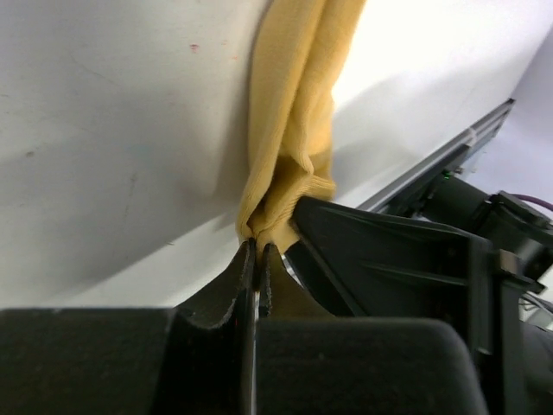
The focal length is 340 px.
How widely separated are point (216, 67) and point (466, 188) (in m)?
0.372

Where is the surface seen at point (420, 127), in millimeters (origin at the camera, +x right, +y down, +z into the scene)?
(130, -74, 302)

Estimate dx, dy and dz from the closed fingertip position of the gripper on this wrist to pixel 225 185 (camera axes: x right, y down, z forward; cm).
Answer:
(-1.7, -2.9, 0.4)

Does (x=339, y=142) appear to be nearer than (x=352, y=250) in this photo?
No

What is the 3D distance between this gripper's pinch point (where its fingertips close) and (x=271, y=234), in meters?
0.010

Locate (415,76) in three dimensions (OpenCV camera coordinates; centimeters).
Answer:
(9.7, -9.3, 23.3)

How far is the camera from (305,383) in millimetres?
30

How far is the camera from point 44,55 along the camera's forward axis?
0.258ft

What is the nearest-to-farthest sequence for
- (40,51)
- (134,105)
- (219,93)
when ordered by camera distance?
1. (40,51)
2. (134,105)
3. (219,93)

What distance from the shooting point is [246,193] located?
13.8cm

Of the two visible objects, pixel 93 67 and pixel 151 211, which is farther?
pixel 151 211

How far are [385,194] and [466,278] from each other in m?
0.207

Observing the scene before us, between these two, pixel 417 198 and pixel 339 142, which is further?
pixel 417 198

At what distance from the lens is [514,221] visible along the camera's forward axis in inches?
13.65

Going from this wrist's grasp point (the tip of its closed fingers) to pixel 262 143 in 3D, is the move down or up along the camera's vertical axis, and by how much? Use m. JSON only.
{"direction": "up", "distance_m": 0.043}

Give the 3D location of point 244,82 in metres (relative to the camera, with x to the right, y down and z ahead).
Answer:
(-0.011, -0.048, 0.127)

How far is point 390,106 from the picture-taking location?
0.233 metres

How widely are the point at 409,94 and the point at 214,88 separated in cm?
17.7

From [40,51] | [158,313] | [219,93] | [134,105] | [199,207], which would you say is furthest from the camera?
[199,207]

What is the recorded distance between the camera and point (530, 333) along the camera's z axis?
6.09 inches

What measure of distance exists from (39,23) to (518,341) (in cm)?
18.7

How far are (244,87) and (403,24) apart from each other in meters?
0.114

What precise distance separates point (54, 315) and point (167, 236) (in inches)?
4.45

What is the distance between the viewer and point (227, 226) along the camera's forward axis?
0.567 ft

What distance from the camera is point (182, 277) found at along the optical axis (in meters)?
0.170

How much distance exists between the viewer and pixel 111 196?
4.47 inches

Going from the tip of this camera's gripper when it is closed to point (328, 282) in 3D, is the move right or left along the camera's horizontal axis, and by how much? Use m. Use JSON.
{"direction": "right", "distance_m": 0.033}
